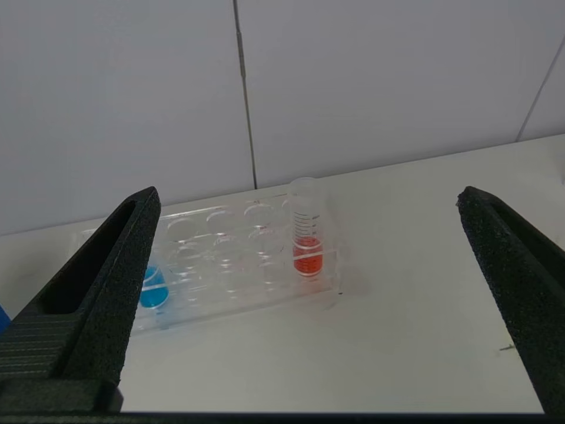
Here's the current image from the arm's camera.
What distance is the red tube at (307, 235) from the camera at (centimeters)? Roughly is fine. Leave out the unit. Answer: 32
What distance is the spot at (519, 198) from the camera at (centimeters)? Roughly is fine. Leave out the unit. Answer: 47
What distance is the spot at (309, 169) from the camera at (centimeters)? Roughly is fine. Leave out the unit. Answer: 52
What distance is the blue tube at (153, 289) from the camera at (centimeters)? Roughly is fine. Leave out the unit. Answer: 36
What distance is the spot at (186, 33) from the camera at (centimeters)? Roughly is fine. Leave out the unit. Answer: 36
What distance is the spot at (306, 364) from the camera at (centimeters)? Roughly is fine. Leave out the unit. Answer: 34
